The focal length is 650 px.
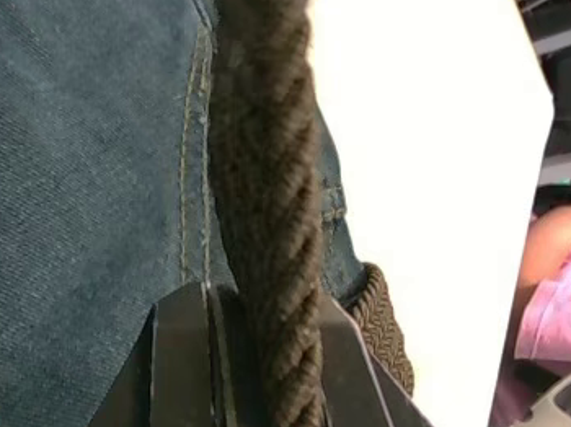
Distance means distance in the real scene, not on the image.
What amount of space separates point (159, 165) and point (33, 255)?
0.185 feet

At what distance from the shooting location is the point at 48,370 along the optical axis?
0.463ft

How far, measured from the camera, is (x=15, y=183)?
0.488ft

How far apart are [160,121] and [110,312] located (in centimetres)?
6.7

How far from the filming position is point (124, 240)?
0.173 meters

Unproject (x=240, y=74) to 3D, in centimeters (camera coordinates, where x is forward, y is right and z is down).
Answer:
(6.5, -0.5, -1.4)

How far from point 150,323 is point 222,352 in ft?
0.034

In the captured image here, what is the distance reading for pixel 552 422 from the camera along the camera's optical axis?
12.9cm

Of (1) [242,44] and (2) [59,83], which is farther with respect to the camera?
(2) [59,83]

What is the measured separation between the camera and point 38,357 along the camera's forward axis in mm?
140

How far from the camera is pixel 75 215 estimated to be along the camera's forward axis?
16.1 centimetres

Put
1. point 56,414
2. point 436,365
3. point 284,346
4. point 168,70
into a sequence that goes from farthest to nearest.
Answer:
1. point 436,365
2. point 168,70
3. point 56,414
4. point 284,346

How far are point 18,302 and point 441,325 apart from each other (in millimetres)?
251

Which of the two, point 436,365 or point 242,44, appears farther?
point 436,365

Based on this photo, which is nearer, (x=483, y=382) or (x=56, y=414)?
(x=56, y=414)

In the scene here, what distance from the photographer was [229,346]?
69 millimetres

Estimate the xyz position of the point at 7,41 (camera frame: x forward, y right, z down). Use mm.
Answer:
(159, -70, -44)

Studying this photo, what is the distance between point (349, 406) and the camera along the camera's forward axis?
0.064 m

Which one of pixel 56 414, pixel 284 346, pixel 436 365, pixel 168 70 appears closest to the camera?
pixel 284 346

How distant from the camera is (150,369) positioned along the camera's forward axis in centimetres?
6.6

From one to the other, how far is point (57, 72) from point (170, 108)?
0.043 meters

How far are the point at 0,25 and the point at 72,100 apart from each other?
0.026 m

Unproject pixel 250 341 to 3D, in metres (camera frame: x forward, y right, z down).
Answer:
(0.070, -0.004, 0.014)
